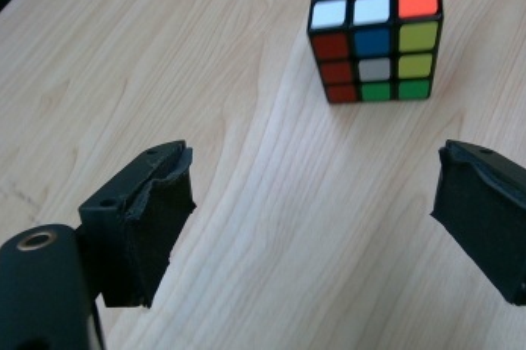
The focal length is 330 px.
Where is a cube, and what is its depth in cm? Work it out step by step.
Position in the image: (375, 46)
Endpoints: (311, 44), (438, 44)
Span in pixels = 438 - 311 = 127 px
Real span ≈ 5.6 cm
Depth = focal length × real span / span in pixels = 330 × 5.6 / 127 = 14.6 cm
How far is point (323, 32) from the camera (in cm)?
14.5
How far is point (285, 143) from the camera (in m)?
0.189
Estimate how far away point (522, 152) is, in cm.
15.2
